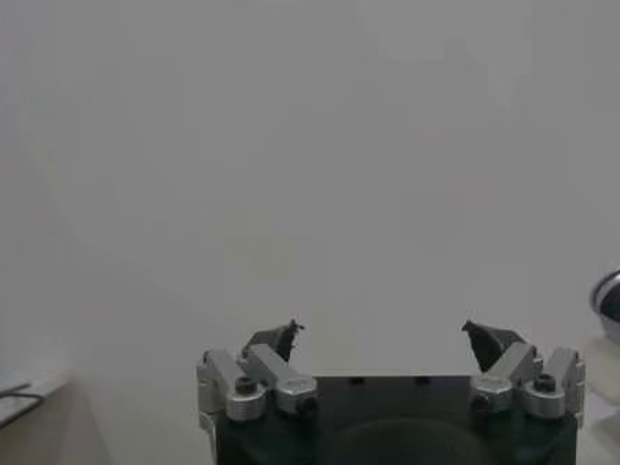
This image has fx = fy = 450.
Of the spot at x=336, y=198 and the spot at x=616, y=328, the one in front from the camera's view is the spot at x=616, y=328.
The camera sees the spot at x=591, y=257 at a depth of 23.7 inches.
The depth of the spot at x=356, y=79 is 23.7 inches.
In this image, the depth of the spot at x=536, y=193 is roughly 23.6 inches.
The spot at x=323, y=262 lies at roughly 25.1 inches from the camera.
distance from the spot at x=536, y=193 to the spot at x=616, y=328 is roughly 13.1 inches
